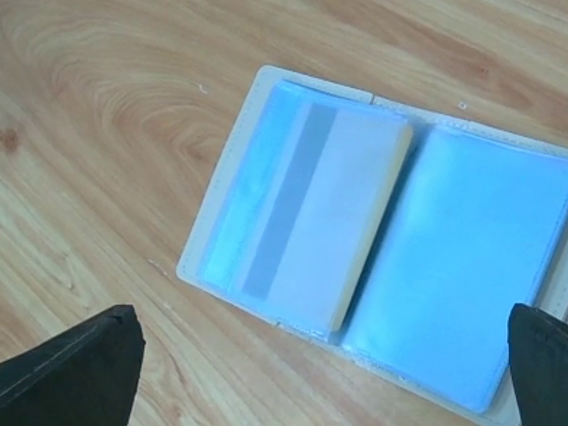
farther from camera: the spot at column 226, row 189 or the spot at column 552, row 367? The spot at column 226, row 189.
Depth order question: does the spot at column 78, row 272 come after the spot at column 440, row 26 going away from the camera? Yes.
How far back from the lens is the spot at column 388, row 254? Roughly 23.7 cm.
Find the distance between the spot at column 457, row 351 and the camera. Roughly 21.6 cm.
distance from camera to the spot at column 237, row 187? Roughly 27.4 cm.
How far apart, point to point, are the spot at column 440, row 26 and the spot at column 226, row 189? Roughly 11.4 cm.
